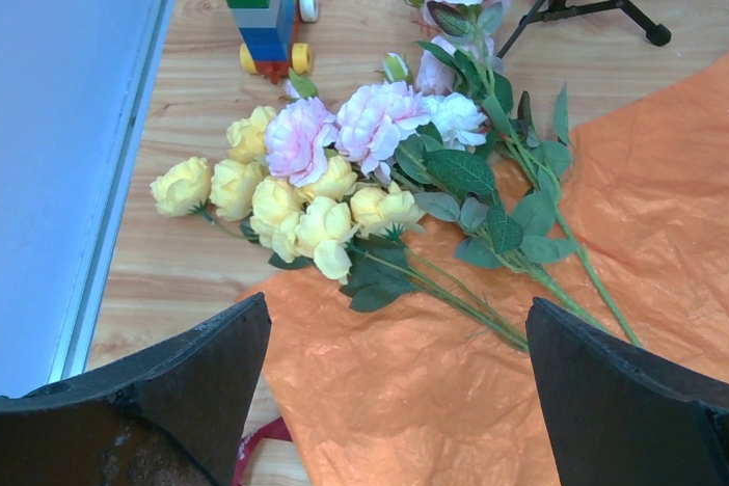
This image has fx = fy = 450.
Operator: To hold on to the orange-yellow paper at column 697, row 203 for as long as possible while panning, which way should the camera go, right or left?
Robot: right
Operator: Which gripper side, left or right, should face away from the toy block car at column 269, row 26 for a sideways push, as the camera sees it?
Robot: right
